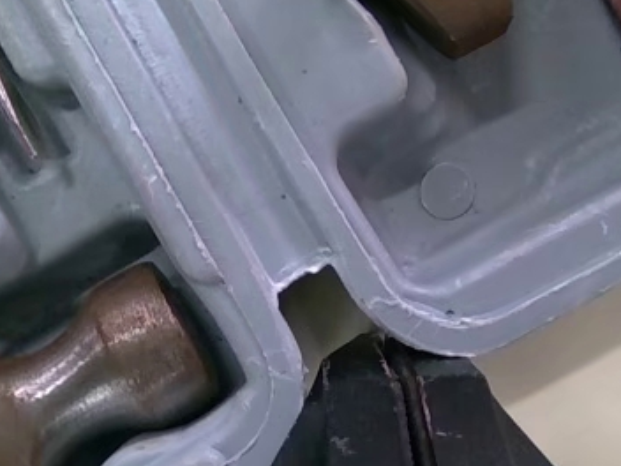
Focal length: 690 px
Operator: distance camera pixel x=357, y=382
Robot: roughly 3.1 inches
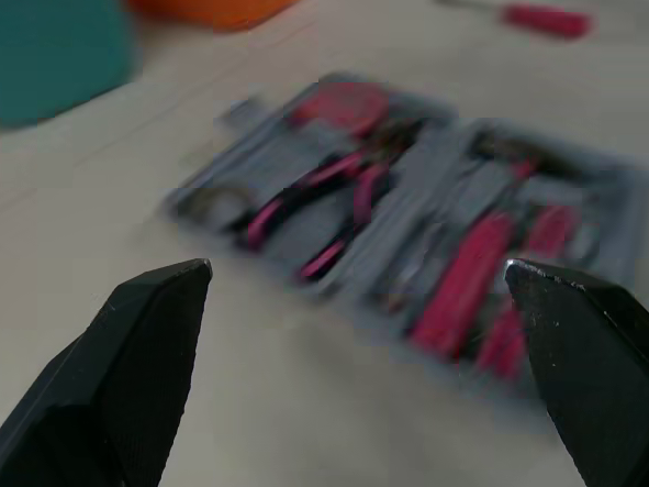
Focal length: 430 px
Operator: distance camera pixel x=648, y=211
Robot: roughly 9.8 inches
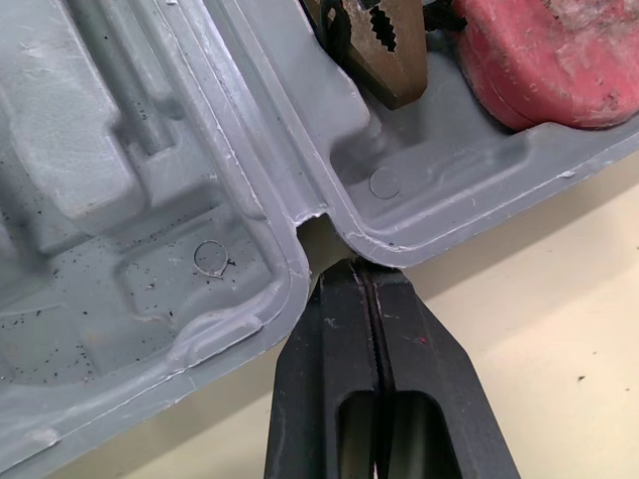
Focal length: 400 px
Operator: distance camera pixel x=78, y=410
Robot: roughly 3.0 inches
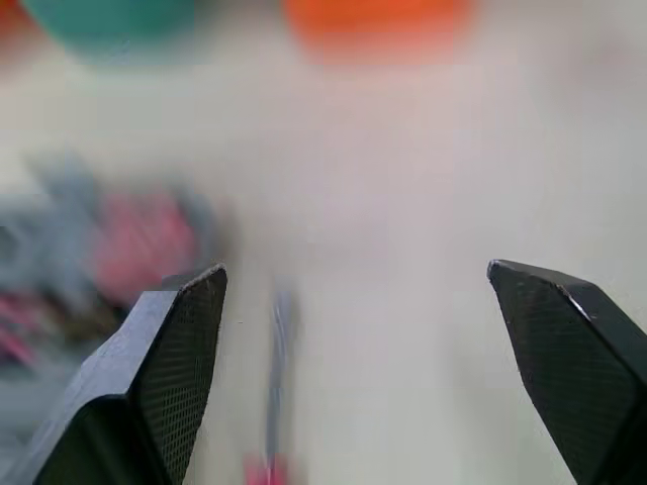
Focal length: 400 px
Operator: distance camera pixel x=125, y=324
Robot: roughly 2.6 inches
